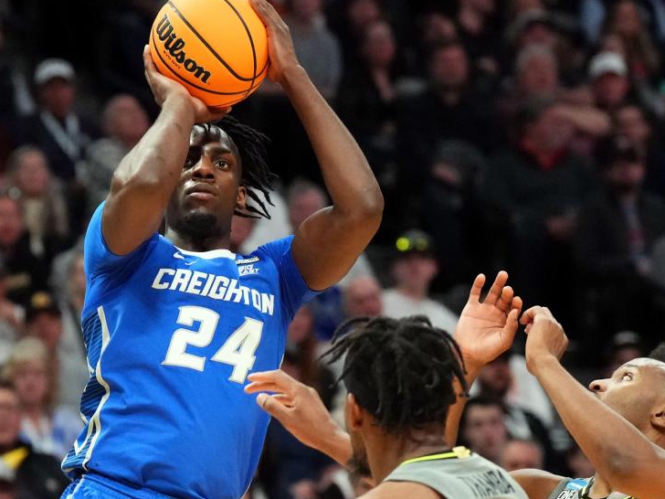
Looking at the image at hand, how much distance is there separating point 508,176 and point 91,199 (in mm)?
3701

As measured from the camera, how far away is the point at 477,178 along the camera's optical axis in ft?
63.3

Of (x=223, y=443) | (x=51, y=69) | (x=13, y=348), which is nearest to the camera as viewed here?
(x=223, y=443)

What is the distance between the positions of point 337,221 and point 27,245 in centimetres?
866

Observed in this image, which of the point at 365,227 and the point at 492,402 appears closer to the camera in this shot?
the point at 365,227

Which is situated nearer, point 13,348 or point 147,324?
point 147,324

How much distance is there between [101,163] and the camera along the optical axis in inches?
666

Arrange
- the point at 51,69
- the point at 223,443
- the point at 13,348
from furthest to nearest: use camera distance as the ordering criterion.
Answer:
the point at 51,69 > the point at 13,348 > the point at 223,443

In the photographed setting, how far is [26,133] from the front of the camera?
18160 millimetres

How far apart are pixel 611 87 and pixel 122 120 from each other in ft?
18.0

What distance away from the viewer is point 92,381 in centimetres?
750

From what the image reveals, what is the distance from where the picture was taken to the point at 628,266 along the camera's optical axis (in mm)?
18391

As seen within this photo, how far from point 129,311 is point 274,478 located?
724cm

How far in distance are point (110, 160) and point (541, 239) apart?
3.38m

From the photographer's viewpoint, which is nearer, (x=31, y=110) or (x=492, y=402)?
(x=492, y=402)

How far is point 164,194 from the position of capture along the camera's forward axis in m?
7.21

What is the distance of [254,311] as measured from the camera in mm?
7603

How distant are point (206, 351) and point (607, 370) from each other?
10.1 metres

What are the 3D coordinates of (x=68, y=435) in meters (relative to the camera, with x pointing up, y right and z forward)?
(-1.06, -1.51, 14.68)

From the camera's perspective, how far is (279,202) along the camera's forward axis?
17.8 meters

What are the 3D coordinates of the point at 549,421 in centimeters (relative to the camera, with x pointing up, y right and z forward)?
(-109, 138, 1631)

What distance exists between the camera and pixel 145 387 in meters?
7.29

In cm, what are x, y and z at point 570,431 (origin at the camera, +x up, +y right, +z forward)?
(-51, 67, 723)
